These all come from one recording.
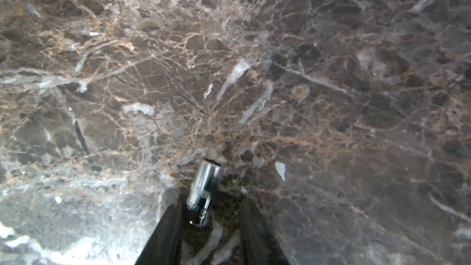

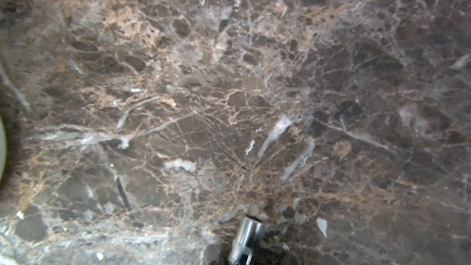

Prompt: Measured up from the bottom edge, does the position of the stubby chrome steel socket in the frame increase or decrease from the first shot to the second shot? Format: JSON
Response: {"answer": "decrease"}

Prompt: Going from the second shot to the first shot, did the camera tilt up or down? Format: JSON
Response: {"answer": "down"}

